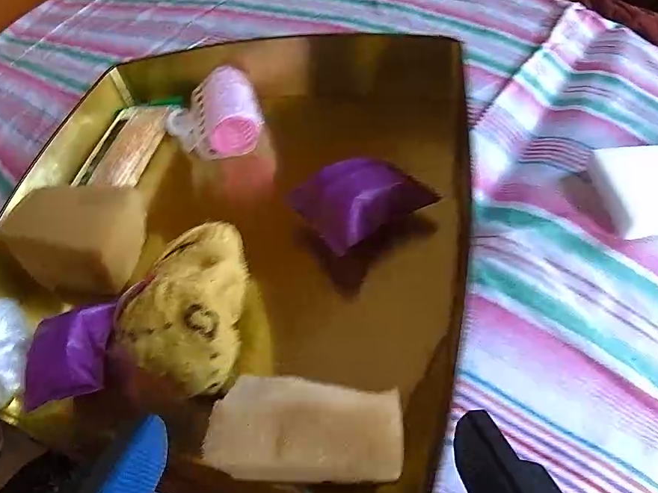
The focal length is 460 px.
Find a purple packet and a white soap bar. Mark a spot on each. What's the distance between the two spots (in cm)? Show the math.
Purple packet: at (350, 200), depth ≈ 22.1 cm
White soap bar: at (657, 190), depth ≈ 20.5 cm
Difference in the image plane ≈ 18.2 cm
Depth difference = 22.1 − 20.5 = 1.6 cm
Distance = √(difference in the image plane² + depth difference²) = √(18.2² + 1.6²) = 18.3 cm
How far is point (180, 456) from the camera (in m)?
0.201
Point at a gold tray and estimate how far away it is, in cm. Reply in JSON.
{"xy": [371, 318], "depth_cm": 22.6}
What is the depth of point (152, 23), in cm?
47.4
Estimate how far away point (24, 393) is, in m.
0.207
